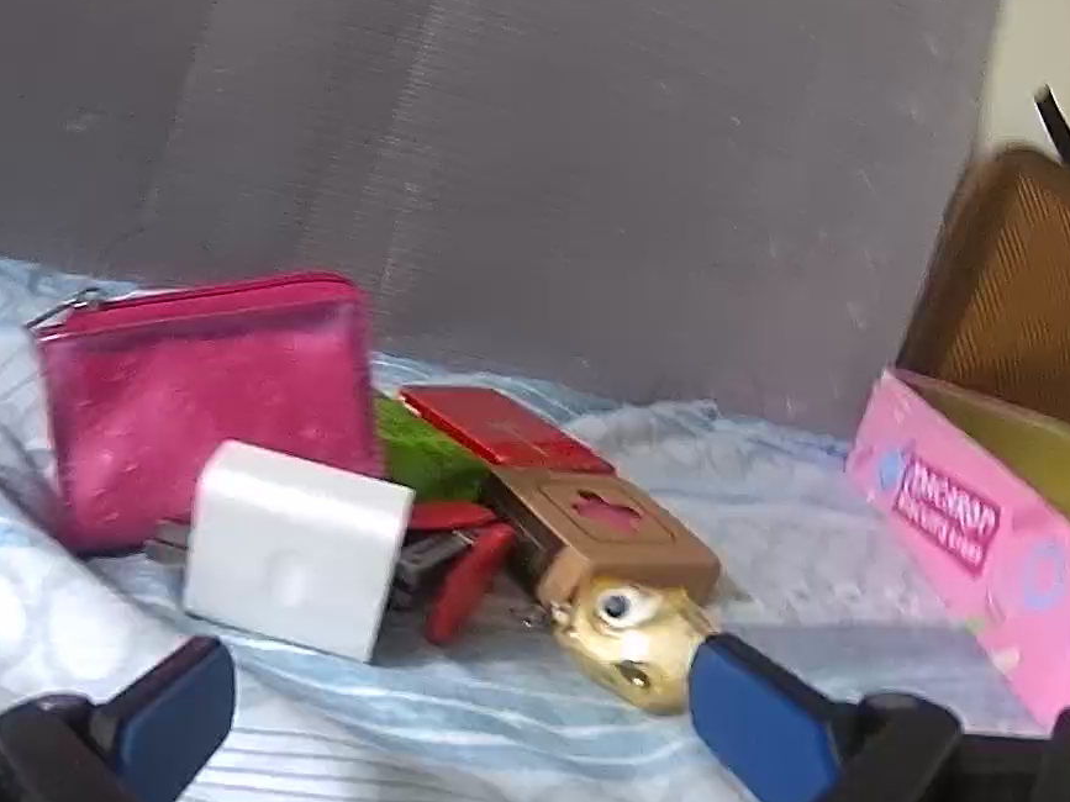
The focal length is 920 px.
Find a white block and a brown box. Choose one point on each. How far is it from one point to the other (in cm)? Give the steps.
White block: at (290, 555), depth ~ 21.8 cm
Brown box: at (578, 527), depth ~ 29.2 cm
Gap in the image plane ~ 7.7 cm
Depth gap = 29.2 - 21.8 = 7.4 cm
Straight-line distance = sqrt(gap in the image plane**2 + depth gap**2) = sqrt(7.7**2 + 7.4**2) = 10.7 cm
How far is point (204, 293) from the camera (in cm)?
24.5
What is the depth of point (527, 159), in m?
0.474
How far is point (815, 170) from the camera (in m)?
0.500
